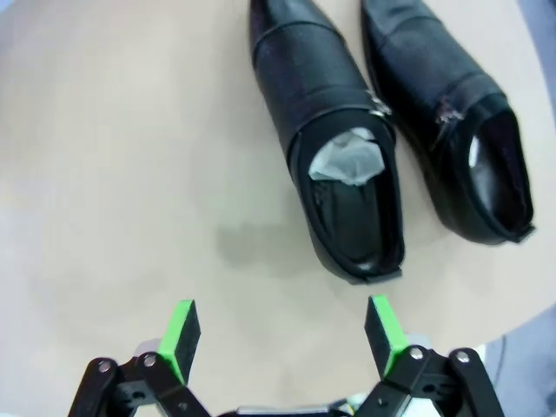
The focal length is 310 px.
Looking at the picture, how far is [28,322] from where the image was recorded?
29.2cm

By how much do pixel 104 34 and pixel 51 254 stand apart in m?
0.24

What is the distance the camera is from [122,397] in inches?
3.23

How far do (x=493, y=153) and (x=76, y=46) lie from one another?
0.42 metres

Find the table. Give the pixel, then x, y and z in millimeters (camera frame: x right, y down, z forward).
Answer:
[104, 174], at (-168, -40, 272)

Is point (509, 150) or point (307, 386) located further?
point (307, 386)

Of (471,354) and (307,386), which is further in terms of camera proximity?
(307,386)

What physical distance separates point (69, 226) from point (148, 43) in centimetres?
20.0

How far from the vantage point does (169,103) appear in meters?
0.27

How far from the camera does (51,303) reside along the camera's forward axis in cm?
29.0

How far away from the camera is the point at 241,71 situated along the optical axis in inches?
10.42

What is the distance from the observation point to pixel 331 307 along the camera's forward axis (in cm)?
30.2

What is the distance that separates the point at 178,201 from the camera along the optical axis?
0.918 feet

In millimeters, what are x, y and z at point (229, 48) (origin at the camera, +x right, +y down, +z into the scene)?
(-45, -154, 261)

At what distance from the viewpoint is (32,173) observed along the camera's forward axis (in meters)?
0.27

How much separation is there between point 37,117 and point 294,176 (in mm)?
288

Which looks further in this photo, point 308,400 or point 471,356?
point 308,400

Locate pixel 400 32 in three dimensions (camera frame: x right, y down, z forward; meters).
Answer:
(0.107, -0.160, 0.230)
